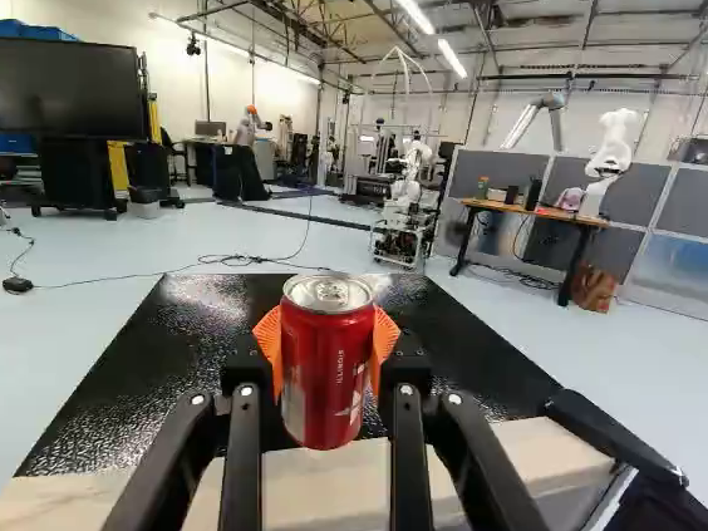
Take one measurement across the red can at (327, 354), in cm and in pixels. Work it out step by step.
Physical size ~ 10.9 cm
Endpoints: (327, 275), (327, 448)
Size in the image = 448 - 275 = 173 px
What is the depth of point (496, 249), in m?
3.209
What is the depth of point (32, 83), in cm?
292.4
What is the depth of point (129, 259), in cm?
263.4
